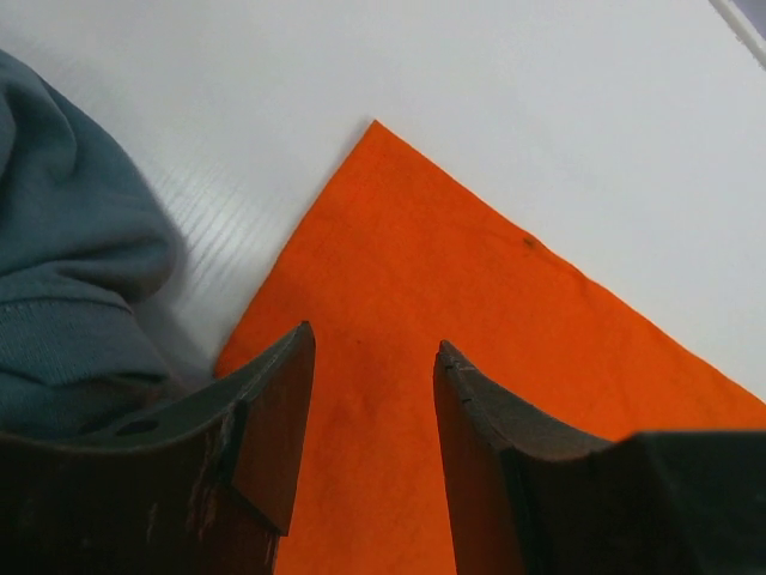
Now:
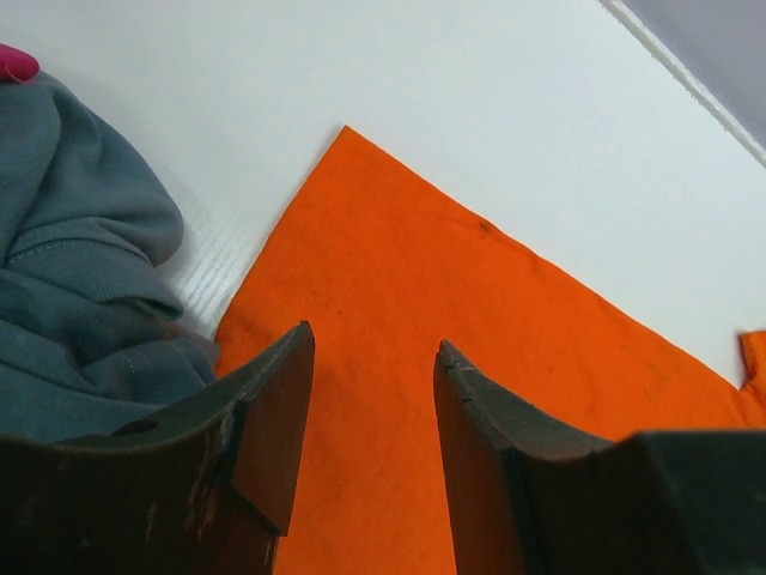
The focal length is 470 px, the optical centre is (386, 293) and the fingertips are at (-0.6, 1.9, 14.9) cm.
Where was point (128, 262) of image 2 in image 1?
[97, 322]
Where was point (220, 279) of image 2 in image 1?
[222, 303]
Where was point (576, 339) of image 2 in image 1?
[622, 372]
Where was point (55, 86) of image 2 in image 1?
[9, 80]
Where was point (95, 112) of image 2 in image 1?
[76, 104]
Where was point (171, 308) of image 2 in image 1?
[154, 375]
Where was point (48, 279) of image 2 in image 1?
out of view
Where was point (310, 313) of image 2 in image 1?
[324, 343]
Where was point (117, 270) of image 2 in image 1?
[81, 338]
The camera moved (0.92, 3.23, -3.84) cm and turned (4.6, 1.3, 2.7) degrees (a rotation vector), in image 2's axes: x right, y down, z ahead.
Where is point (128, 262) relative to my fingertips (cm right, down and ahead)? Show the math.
In image 1: (97, 322)
Lens distortion: small
Without the rotation = (97, 322) rotated by (-4.6, -1.3, -2.7) degrees = (82, 375)
Disparity in y = 375 - 262 = 113 px
Pixels from centre = 375 - 293 = 82 px
Depth = (focal length * move down - pixels from centre * move ahead) / disparity = (470 * 3.23 - 82 * (-3.84)) / 113 = (1518.1 - (-314.88)) / 113 = 1832.98 / 113 = 16.2 cm
Right of the camera = (x - centre x) * depth / focal length = (128 - 386) * 16.2 / 470 = -8.9 cm
Down from the camera = (y - centre y) * depth / focal length = (262 - 293) * 16.2 / 470 = -1.1 cm
Offset = (right, down, depth) - fingertips = (-8.9, -1.1, 16.2) - (-0.6, 1.9, 14.9) = (-8.3, -3.0, 1.3) cm
Would the fingertips close on that exact spot? no
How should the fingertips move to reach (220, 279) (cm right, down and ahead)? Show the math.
In image 1: (222, 303)
Lens distortion: small
Without the rotation = (222, 303) rotated by (-4.6, -1.3, -2.7) degrees = (211, 349)
Disparity in y = 349 - 279 = 70 px
Pixels from centre = 349 - 293 = 56 px
Depth = (focal length * move down - pixels from centre * move ahead) / disparity = (470 * 3.23 - 56 * (-3.84)) / 70 = (1518.1 - (-215.04)) / 70 = 1733.14 / 70 = 24.8 cm
Right of the camera = (x - centre x) * depth / focal length = (220 - 386) * 24.8 / 470 = -8.8 cm
Down from the camera = (y - centre y) * depth / focal length = (279 - 293) * 24.8 / 470 = -0.7 cm
Offset = (right, down, depth) - fingertips = (-8.8, -0.7, 24.8) - (-0.6, 1.9, 14.9) = (-8.2, -2.6, 9.9) cm
Would the fingertips close on that exact spot? no
